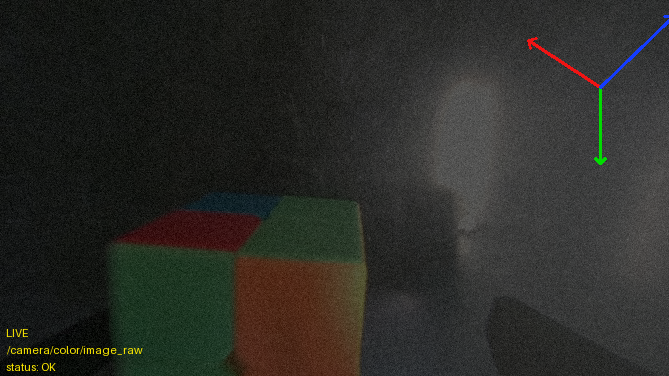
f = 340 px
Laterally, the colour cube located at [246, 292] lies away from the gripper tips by 17 mm left.
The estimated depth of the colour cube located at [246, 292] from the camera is 66 mm.
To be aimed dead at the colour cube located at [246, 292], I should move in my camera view up.
